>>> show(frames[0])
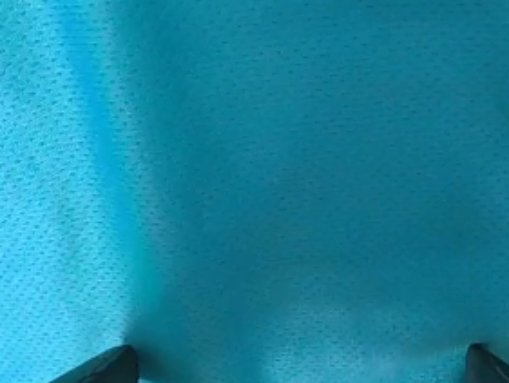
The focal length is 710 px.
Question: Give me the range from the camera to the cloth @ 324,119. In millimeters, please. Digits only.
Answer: 120

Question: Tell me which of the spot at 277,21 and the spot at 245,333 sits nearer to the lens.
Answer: spot at 277,21

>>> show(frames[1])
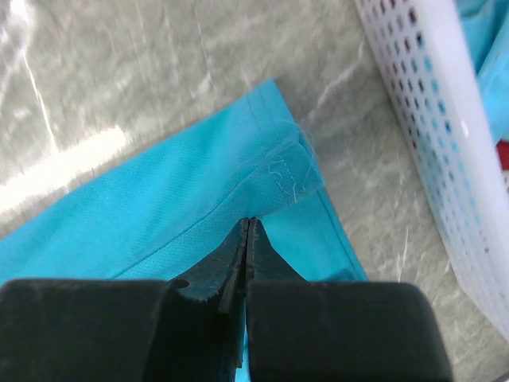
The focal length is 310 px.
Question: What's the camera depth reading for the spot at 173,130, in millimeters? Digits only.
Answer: 196

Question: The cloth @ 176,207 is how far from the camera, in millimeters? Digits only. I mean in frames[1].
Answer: 187

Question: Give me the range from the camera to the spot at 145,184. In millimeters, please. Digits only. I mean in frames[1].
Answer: 190

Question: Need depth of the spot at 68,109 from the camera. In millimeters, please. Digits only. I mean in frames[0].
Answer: 125

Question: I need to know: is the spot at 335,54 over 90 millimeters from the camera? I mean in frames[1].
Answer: Yes

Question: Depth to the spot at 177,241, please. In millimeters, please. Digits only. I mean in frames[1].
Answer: 178

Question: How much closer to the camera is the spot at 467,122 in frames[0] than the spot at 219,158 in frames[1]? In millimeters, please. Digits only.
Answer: 67

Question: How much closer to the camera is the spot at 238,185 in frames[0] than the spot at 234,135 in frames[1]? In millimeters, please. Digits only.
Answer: 56

